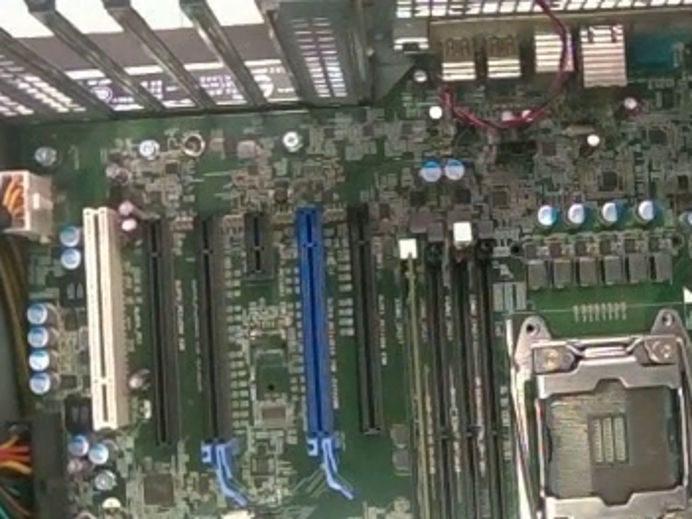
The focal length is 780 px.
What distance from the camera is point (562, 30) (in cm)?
29.0

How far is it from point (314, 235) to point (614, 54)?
0.14 metres

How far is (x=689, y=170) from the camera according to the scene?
313 millimetres

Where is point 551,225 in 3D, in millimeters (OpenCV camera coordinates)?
(84, -14, 314)

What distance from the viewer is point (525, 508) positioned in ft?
1.00

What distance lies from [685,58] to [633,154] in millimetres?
46

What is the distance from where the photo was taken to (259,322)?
0.32 m

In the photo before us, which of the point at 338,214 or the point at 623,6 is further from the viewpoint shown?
the point at 338,214

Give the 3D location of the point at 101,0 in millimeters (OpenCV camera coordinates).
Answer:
(-66, -70, 220)

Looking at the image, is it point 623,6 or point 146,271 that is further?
point 146,271

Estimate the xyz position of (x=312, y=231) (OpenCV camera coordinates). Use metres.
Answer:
(-0.013, -0.011, 0.315)

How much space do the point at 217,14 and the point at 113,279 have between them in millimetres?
128

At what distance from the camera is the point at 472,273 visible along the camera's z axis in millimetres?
313

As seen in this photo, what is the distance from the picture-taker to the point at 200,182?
326 millimetres

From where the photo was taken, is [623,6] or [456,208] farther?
[456,208]

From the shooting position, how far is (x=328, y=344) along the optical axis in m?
0.31

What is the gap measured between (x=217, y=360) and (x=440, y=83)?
0.14m

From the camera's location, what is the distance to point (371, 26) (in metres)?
0.29

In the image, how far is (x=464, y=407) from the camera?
0.31 meters

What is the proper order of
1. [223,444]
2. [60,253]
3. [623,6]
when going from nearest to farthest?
[623,6]
[223,444]
[60,253]

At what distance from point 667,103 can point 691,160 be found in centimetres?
2.6

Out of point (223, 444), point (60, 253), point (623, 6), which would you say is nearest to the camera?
point (623, 6)

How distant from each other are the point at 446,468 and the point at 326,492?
0.162ft
